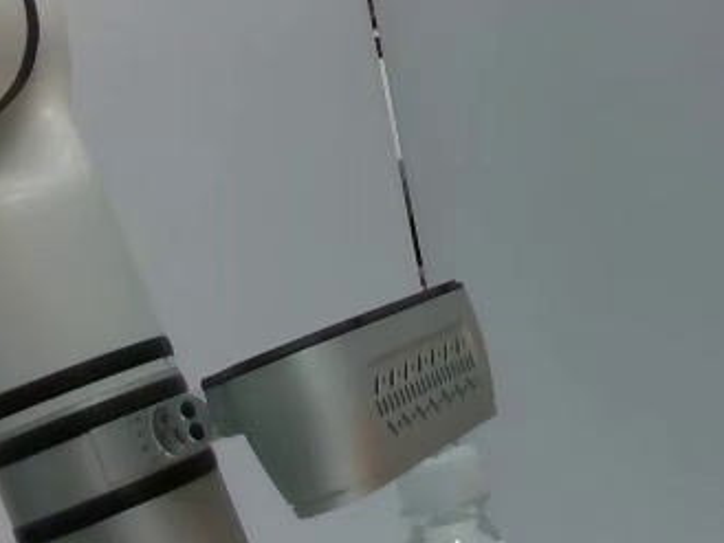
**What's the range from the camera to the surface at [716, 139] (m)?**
0.737 meters

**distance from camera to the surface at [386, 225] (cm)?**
104.0 centimeters

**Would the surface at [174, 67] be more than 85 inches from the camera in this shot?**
no

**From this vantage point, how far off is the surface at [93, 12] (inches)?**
37.7 inches

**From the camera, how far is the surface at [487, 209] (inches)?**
37.6 inches

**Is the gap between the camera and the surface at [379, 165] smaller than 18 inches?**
no

